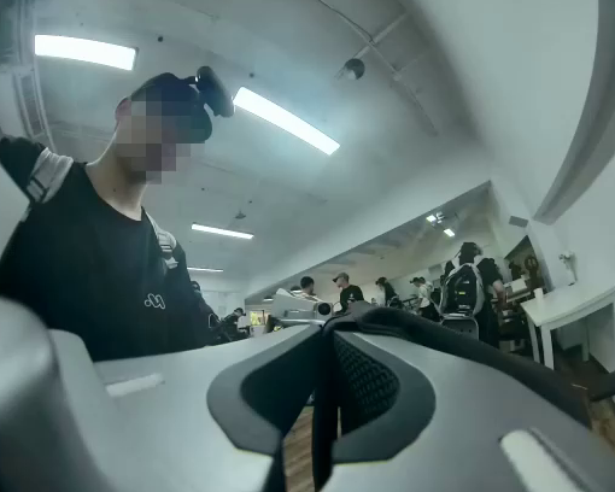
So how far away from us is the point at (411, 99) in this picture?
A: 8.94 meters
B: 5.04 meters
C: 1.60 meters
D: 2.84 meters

C

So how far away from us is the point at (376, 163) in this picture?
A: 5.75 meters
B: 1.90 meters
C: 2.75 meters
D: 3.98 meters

C

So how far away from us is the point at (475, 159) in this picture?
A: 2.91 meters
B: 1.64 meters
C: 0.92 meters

B

